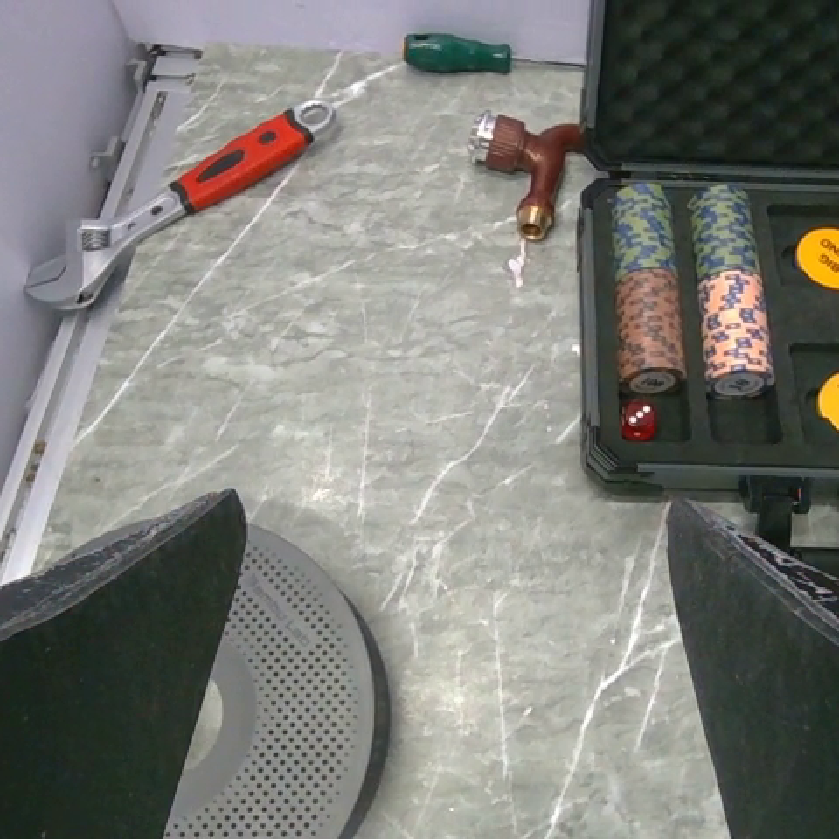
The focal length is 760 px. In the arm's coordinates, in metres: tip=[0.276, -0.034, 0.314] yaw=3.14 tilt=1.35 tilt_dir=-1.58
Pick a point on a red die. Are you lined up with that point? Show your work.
Red die: pixel (637, 420)
Spot straight below the gripper: (455, 695)
Offset right in the picture ≈ 0.102 m
Offset up in the picture ≈ 0.147 m
Picture right, in the arm's axes = (cos(yaw), sin(yaw)) = (cos(3.14), sin(3.14)) = (-1.000, 0.002)
Picture up, in the arm's axes = (-sin(yaw), cos(yaw)) = (-0.002, -1.000)
Move = offset right × picture right + offset up × picture up = 0.102 × (-1.000, 0.002) + 0.147 × (-0.002, -1.000) = (-0.102, -0.147) m
Goal = tip + move = (0.276, -0.034) + (-0.102, -0.147) = (0.174, -0.181) m
Distance to move = √((-0.102)² + (-0.147)²) = 0.179 m
Lined up (within 0.02 m)? 0.179 ≥ 0.02, so no
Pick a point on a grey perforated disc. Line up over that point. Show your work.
Grey perforated disc: pixel (287, 750)
Spot straight below the gripper: (455, 695)
Offset right in the picture ≈ -0.077 m
Offset up in the picture ≈ -0.033 m
Picture right, in the arm's axes = (cos(yaw), sin(yaw)) = (cos(3.14), sin(3.14)) = (-1.000, 0.002)
Picture up, in the arm's axes = (-sin(yaw), cos(yaw)) = (-0.002, -1.000)
Move = offset right × picture right + offset up × picture up = -0.077 × (-1.000, 0.002) + (-0.033) × (-0.002, -1.000) = (0.077, 0.033) m
Goal = tip + move = (0.276, -0.034) + (0.077, 0.033) = (0.353, -0.001) m
Distance to move = √(0.077² + 0.033²) = 0.084 m
Lined up before the move (within 0.02 m)? 0.084 ≥ 0.02, so no
